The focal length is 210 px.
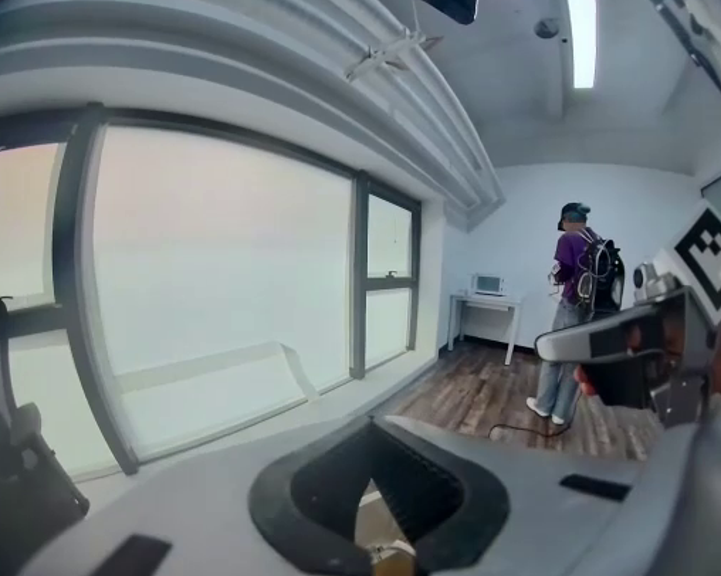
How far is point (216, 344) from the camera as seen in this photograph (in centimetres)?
102.3

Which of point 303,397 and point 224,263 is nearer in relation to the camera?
point 224,263

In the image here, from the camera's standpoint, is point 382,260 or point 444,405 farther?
point 382,260

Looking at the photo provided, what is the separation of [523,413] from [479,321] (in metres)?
1.728

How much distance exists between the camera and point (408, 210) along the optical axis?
2.213 m

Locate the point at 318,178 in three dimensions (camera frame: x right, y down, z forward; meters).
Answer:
(-0.300, -0.791, 1.451)

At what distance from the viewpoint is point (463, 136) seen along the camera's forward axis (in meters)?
1.335

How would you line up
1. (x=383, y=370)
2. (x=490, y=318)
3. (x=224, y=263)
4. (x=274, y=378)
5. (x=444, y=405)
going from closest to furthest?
(x=224, y=263) → (x=274, y=378) → (x=444, y=405) → (x=383, y=370) → (x=490, y=318)

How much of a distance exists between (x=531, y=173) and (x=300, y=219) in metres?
2.994

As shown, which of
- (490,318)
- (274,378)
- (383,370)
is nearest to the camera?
(274,378)

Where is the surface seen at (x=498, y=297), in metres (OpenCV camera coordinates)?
(1.681, 0.085, 2.318)

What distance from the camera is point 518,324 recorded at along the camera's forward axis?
8.071 feet

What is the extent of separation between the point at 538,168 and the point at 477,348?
2.627 m

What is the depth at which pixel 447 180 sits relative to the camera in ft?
7.067

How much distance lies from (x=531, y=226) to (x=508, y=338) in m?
1.551

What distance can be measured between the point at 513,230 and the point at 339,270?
2.433 meters

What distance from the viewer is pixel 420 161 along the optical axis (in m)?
1.756

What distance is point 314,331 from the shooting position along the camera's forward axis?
1513mm

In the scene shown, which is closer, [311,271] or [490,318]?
[311,271]

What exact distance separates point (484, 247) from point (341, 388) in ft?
8.632

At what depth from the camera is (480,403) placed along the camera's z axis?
144.7 centimetres

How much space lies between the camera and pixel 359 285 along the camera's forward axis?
170.1 centimetres

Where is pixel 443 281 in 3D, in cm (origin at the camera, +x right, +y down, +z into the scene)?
(92.8, -8.2, 229.8)
